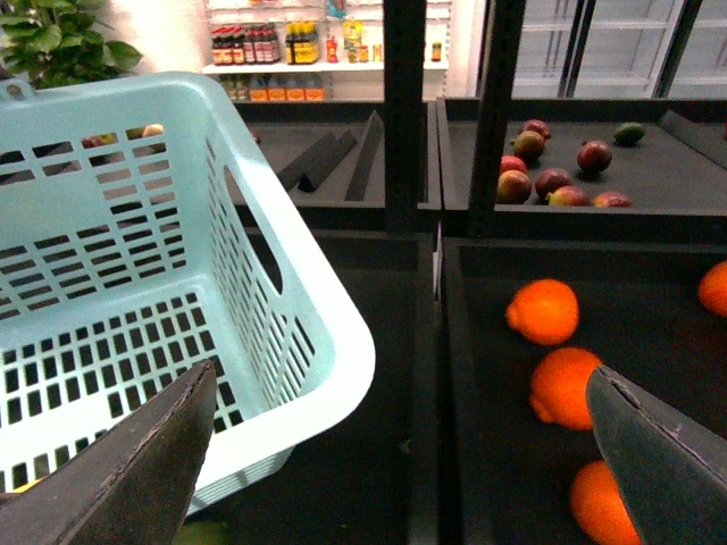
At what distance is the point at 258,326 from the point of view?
0.320 m

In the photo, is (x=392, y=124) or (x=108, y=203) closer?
(x=108, y=203)

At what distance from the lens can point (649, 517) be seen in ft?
0.269

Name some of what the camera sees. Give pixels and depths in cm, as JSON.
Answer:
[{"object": "dark upright post", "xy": [404, 112], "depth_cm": 60.7}]

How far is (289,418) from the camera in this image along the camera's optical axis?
172 millimetres

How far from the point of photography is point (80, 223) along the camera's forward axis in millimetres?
353

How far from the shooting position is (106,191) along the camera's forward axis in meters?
0.349

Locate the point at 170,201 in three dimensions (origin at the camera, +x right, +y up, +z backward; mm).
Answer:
(-161, 64, -377)

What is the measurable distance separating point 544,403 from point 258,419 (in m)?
0.430

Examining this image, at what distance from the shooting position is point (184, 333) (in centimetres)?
39.9

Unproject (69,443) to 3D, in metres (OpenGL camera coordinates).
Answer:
(-0.219, -0.123, -0.333)

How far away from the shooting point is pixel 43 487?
64mm

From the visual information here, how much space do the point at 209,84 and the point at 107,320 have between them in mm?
231

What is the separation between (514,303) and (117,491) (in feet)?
2.093

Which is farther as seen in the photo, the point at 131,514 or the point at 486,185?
the point at 486,185

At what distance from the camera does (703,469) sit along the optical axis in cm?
7.0

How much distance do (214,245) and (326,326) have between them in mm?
230

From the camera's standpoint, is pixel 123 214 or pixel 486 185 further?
pixel 486 185
